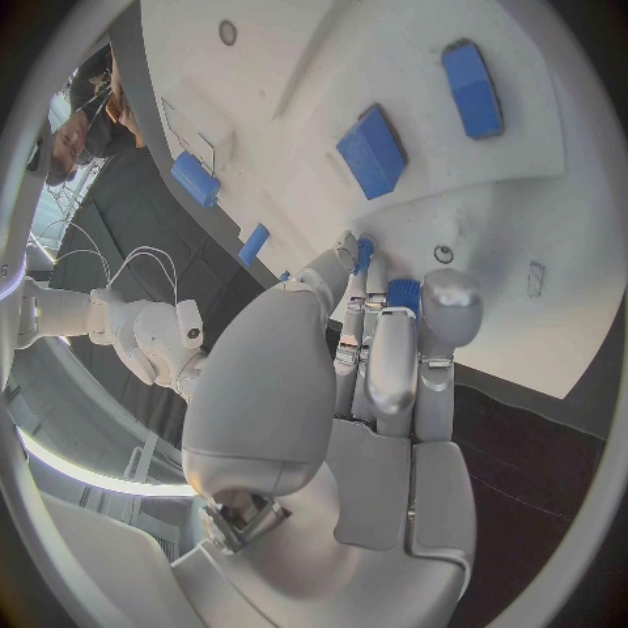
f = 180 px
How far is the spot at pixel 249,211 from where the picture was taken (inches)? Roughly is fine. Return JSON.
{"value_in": 8}

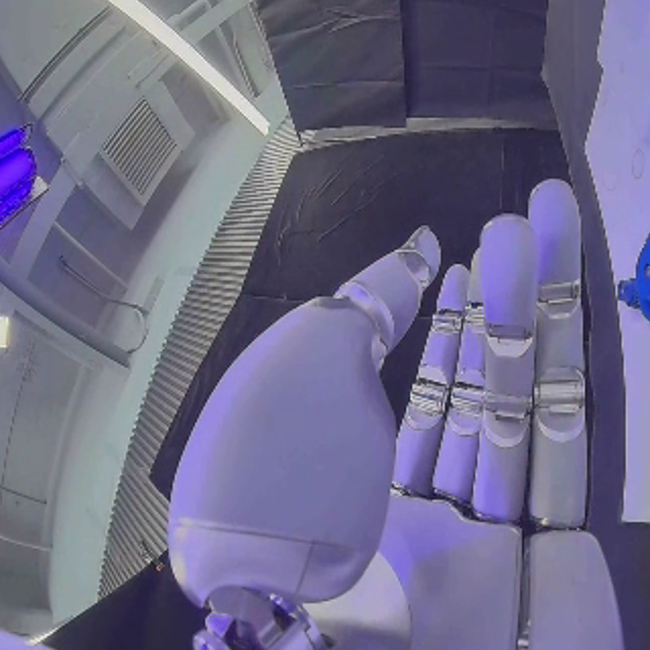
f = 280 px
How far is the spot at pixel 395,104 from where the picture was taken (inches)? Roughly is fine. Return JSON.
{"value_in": 44}

